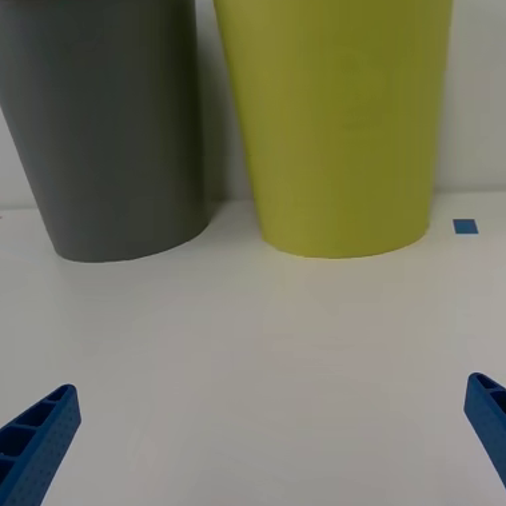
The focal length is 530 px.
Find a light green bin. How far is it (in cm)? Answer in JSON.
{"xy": [335, 103], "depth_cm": 38.1}
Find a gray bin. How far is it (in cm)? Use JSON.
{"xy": [103, 123], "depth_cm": 42.5}
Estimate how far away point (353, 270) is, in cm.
41.4
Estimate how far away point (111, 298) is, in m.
0.406
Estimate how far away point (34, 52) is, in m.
0.395
